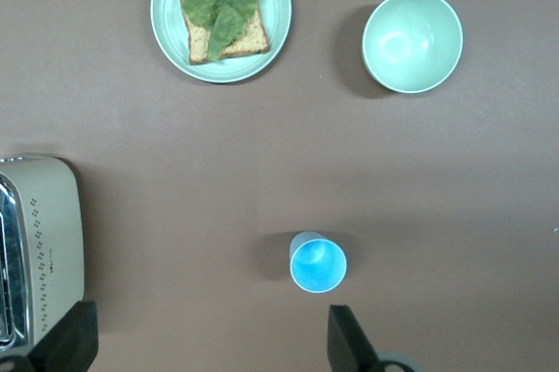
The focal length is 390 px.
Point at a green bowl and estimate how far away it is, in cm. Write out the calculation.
Location: (411, 48)
Opposite edges: (363, 41), (462, 41)
Size in the image = 462 - 363 = 99 px
Real size ≈ 13.3 cm
Depth = focal length * real size / size in the image = 390 * 13.3 / 99 = 52.4 cm
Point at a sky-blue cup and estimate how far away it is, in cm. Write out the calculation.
Location: (317, 260)
Opposite edges: (317, 234), (317, 292)
Size in the image = 292 - 234 = 58 px
Real size ≈ 8.1 cm
Depth = focal length * real size / size in the image = 390 * 8.1 / 58 = 54.5 cm
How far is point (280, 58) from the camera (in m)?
0.58
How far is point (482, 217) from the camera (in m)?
0.61
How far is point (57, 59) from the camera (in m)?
0.58
